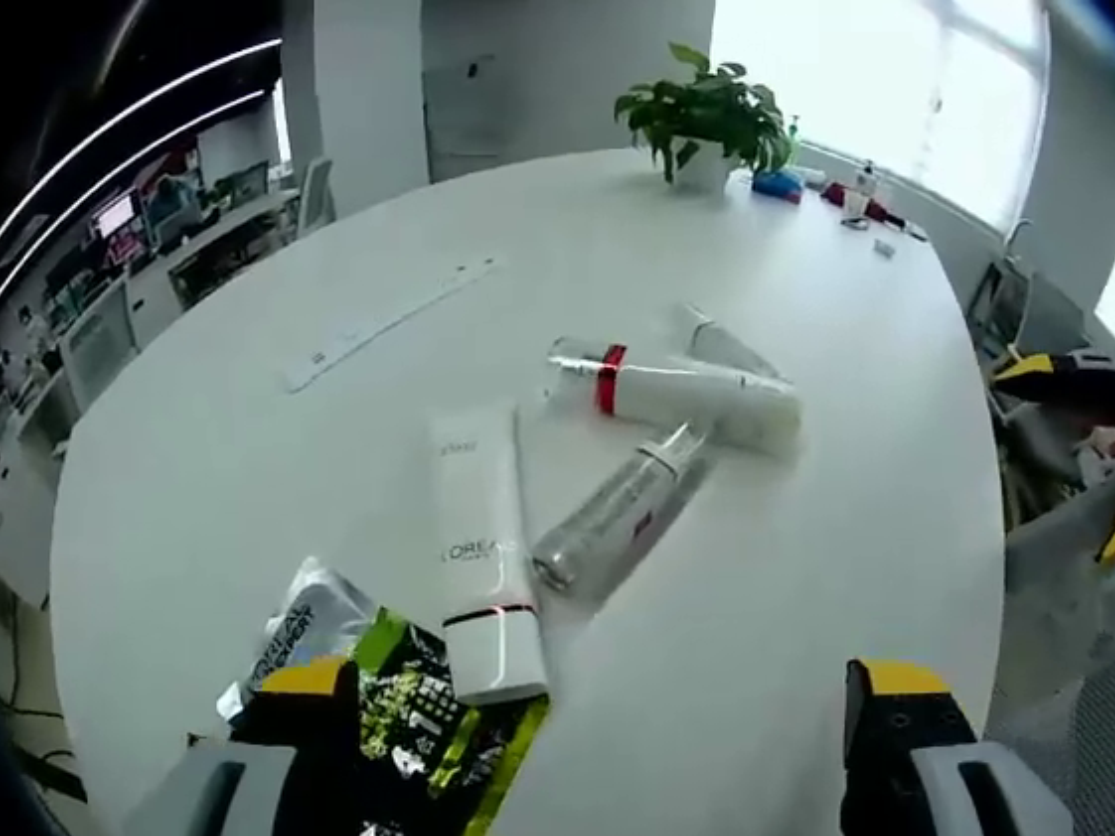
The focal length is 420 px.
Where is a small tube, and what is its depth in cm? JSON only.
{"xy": [593, 537], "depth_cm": 19.4}
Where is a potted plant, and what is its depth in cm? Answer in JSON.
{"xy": [712, 124], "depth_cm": 58.7}
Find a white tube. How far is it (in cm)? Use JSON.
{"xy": [487, 600], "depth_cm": 16.9}
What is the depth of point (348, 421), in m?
0.272
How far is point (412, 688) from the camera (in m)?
0.164
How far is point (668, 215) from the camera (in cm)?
59.6
